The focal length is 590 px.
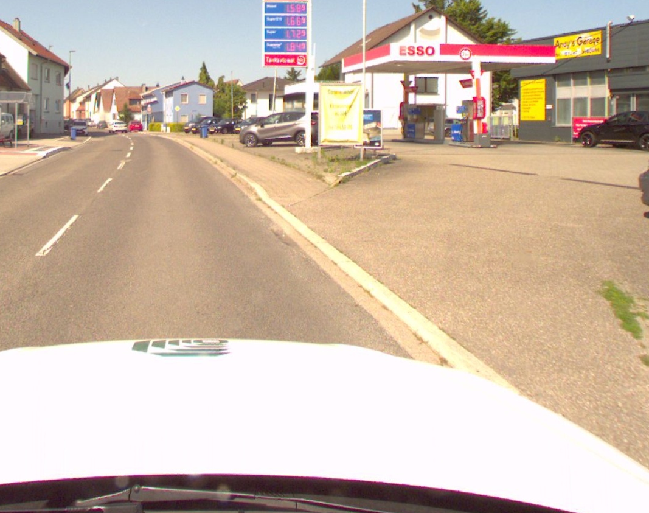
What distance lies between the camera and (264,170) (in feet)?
51.3

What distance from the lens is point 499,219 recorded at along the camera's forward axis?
9240 millimetres

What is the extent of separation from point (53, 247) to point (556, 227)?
21.2 feet

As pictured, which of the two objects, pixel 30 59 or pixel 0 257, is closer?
pixel 0 257

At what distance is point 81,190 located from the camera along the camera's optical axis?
39.2ft

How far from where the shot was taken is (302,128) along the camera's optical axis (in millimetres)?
25918

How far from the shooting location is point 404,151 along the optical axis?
25.0m

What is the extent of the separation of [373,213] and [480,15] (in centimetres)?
6145

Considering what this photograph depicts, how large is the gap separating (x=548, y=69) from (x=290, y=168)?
2664 centimetres

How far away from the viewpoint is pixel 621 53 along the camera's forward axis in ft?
109

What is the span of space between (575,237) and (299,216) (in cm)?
342

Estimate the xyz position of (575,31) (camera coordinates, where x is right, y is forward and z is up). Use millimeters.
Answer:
(13481, 35263, 12404)

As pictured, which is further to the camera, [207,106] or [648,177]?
[207,106]

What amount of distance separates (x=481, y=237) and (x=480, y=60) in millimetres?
23403

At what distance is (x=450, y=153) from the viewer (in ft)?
78.9

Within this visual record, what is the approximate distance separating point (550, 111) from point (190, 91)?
48.5m

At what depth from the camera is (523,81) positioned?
39.1 m

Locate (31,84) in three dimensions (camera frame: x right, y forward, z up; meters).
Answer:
(-24.91, 45.07, 13.83)

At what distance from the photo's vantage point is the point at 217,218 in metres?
8.92

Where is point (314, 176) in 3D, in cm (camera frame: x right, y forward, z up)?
(-30, 1399, 181)

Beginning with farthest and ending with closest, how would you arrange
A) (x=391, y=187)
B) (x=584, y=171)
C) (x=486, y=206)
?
(x=584, y=171)
(x=391, y=187)
(x=486, y=206)

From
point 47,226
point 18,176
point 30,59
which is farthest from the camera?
point 30,59

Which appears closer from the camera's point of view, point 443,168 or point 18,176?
point 18,176
